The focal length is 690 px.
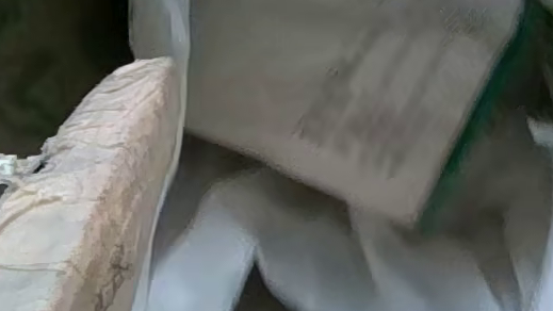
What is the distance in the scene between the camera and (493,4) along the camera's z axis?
0.862ft

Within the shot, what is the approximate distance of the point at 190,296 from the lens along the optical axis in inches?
7.12

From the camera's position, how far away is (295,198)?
0.23 m

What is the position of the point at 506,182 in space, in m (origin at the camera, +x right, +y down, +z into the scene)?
(0.078, 0.009, 0.225)

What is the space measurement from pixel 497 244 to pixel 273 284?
6.9 cm

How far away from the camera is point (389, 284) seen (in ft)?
0.65

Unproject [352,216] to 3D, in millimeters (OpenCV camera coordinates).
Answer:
(26, 20, 225)

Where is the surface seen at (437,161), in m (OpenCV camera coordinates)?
(0.058, 0.002, 0.240)

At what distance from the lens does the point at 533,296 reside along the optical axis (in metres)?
0.18

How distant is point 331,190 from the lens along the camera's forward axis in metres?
0.23

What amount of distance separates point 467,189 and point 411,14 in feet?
0.24

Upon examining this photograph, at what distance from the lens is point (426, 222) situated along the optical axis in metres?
0.23

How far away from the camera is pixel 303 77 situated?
24.1 cm

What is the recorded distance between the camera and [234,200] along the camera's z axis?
0.21 meters

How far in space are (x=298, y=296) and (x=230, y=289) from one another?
2.1 cm
